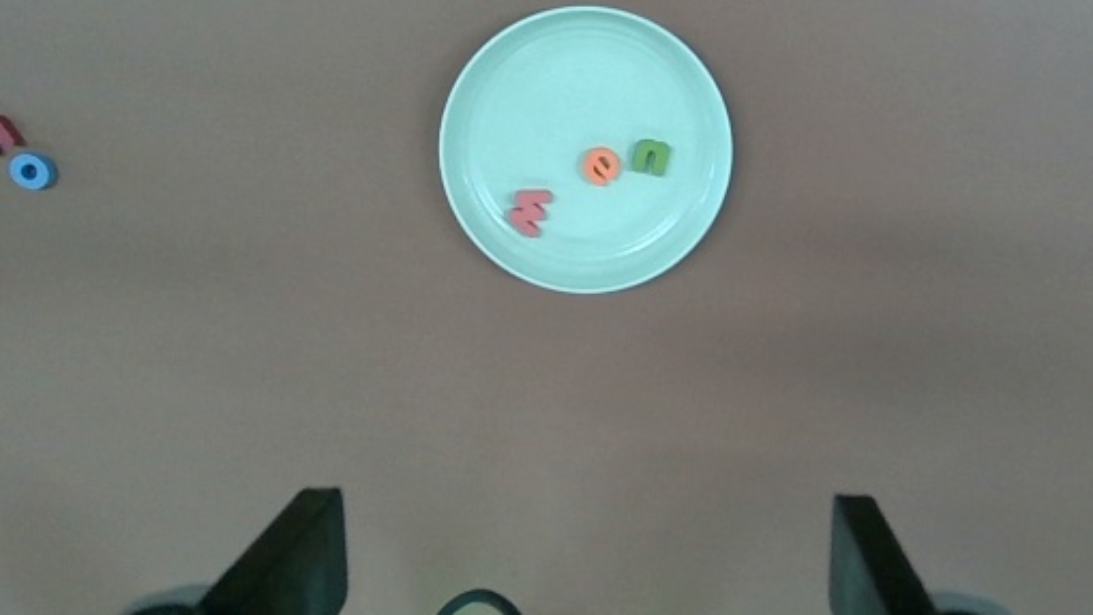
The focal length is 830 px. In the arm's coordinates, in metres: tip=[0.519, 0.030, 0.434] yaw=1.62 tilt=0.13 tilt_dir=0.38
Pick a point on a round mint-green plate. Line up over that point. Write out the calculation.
Round mint-green plate: at (571, 80)
Going straight down, the gripper lands at: (600, 149)
Gap right in the image: about -0.020 m
Gap up in the image: about 0.048 m
Image right, in the arm's axes = (cos(yaw), sin(yaw)) = (cos(1.62), sin(1.62)) = (-0.049, 0.999)
Image up, in the arm's axes = (-sin(yaw), cos(yaw)) = (-0.999, -0.049)
Move = gap right * image right + gap up * image up = -0.020 * (-0.049, 0.999) + 0.048 * (-0.999, -0.049) = (-0.047, -0.022) m
Goal = tip + move = (0.519, 0.030) + (-0.047, -0.022) = (0.472, 0.008) m
Distance to move = sqrt((-0.047)^2 + (-0.022)^2) = 0.052 m
Lined up already (within 0.02 m)? 0.052 >= 0.02, so no
